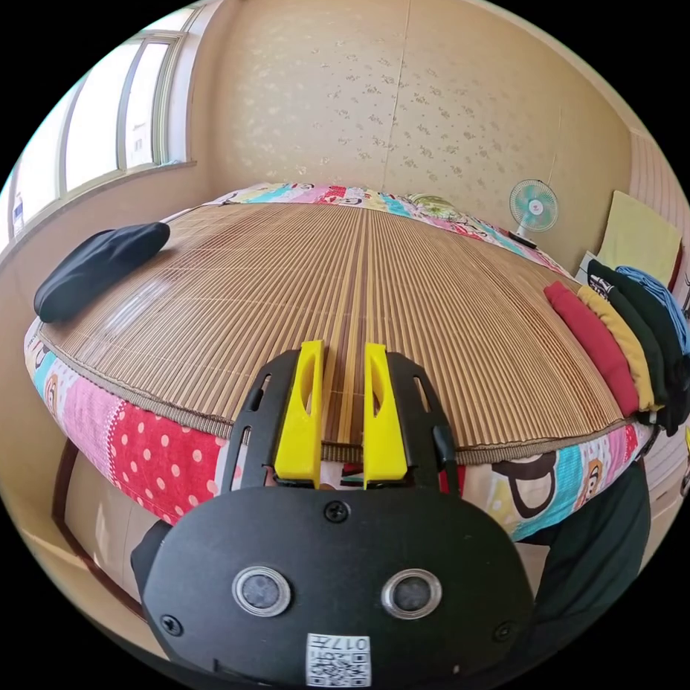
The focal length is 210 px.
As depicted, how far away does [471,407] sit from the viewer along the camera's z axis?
0.169 metres

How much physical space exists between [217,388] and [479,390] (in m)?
0.250

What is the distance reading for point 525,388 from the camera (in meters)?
0.194

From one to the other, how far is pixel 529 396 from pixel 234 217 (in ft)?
2.926

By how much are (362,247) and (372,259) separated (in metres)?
0.064

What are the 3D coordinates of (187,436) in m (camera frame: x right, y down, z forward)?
(-0.121, 0.069, 0.126)

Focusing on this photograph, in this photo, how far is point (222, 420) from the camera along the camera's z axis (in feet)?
0.449

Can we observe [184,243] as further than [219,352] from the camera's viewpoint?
Yes

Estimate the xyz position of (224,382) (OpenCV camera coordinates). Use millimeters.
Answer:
(-105, 32, 164)

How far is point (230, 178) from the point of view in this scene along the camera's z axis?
1.314 metres

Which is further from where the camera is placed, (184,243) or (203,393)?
(184,243)

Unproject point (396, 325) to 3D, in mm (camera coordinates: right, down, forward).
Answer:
(62, -24, 245)

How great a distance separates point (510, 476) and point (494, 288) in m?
0.428

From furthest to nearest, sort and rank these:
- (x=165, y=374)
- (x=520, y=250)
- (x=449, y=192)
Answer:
(x=449, y=192), (x=520, y=250), (x=165, y=374)

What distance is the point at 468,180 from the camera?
3.800ft

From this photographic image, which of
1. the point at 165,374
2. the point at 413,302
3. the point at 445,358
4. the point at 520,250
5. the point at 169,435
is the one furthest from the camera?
the point at 520,250

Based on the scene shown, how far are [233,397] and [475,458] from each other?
0.204m

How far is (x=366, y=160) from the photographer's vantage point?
3.969 ft

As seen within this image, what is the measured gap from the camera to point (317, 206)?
29.55 inches

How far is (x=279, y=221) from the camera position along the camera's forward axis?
1.820 ft

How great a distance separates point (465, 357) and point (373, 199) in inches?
50.10

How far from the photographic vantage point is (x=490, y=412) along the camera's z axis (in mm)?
167

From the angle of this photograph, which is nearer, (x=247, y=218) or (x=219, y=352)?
(x=219, y=352)
